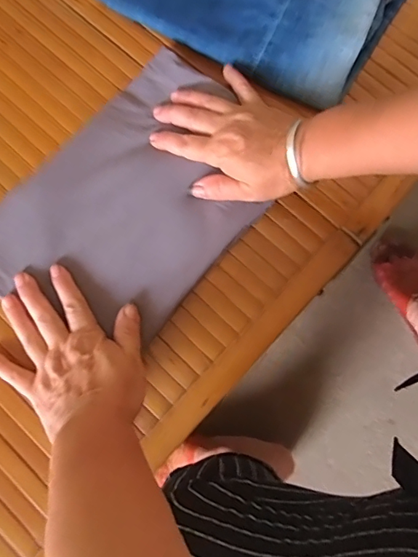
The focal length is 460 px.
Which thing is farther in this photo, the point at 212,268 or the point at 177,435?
the point at 212,268

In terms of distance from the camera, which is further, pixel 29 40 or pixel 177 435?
pixel 29 40

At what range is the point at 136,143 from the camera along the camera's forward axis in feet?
1.42

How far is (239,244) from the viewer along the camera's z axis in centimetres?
42.7

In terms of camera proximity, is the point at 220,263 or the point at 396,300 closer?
the point at 220,263

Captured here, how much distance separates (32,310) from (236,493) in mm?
218

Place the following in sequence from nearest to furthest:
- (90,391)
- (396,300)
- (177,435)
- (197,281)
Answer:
(90,391)
(177,435)
(197,281)
(396,300)

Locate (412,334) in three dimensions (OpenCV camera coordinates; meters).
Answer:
(0.315, 0.086, 0.723)

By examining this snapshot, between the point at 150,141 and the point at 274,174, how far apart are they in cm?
12.7

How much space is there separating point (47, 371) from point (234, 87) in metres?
0.30

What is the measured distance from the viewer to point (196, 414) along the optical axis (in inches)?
15.19

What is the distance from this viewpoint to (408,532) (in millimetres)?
325

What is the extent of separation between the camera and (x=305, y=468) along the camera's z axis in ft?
2.20

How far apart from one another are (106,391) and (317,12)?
0.40m

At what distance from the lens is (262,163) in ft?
1.25

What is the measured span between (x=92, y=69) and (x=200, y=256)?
22.9cm

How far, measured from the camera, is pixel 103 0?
471mm

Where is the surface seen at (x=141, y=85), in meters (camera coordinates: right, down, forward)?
(-0.066, -0.190, 0.450)

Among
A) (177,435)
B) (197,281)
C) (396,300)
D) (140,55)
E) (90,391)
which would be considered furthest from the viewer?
(396,300)

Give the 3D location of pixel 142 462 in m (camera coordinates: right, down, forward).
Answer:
(-0.042, 0.116, 0.295)

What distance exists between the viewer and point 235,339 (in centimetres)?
40.8

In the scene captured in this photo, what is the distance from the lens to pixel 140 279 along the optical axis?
41.2 centimetres

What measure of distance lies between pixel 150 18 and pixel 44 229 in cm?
24.2
